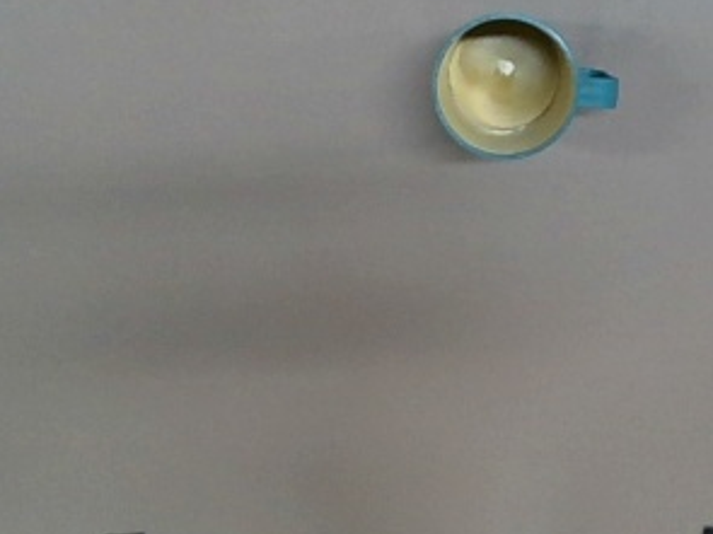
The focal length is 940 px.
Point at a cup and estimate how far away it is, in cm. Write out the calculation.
Position in the image: (513, 88)
Edge pixels: (442, 124), (569, 49)
Size in pixels = √((569 − 442)² + (124 − 49)²) = 147 px
Actual size ≈ 9.3 cm
Distance = focal length × actual size / size in pixels = 940 × 9.3 / 147 = 59.5 cm
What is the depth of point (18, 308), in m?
0.665
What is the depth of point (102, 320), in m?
0.665
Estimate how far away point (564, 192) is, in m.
0.635
